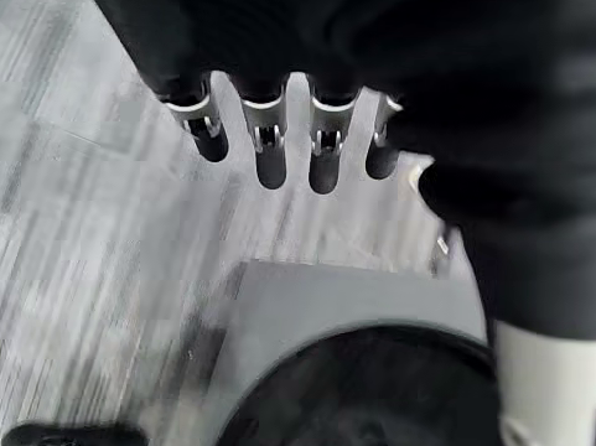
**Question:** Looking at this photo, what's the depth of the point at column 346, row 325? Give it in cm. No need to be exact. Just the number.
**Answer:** 40

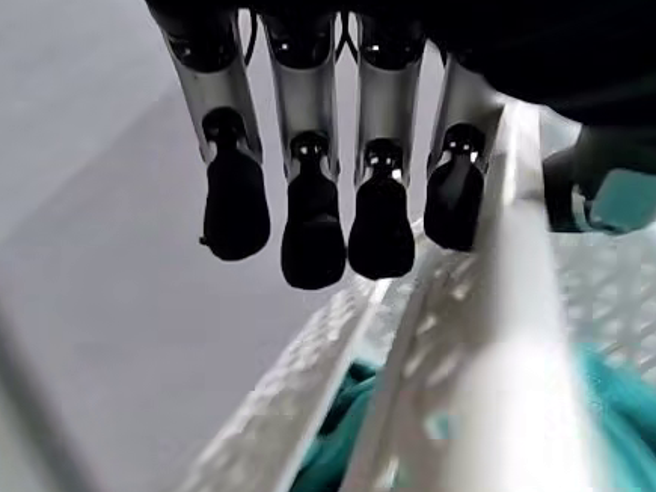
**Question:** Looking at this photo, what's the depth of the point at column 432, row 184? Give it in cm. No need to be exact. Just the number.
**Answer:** 10

